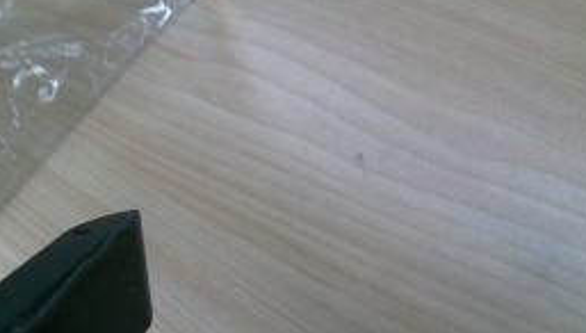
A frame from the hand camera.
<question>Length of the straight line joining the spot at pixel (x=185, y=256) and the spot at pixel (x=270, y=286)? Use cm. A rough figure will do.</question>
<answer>3 centimeters</answer>
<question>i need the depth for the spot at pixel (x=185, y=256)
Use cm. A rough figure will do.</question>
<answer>18 centimeters</answer>
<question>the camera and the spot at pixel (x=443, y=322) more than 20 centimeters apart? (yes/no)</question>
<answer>no</answer>
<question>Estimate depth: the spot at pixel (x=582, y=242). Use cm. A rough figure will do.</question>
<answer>16 centimeters</answer>
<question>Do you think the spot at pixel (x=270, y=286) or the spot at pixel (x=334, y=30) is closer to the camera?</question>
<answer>the spot at pixel (x=270, y=286)</answer>
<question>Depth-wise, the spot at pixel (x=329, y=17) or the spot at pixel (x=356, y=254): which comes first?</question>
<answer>the spot at pixel (x=356, y=254)</answer>
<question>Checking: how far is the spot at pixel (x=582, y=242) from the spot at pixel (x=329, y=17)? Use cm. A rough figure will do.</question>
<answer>14 centimeters</answer>
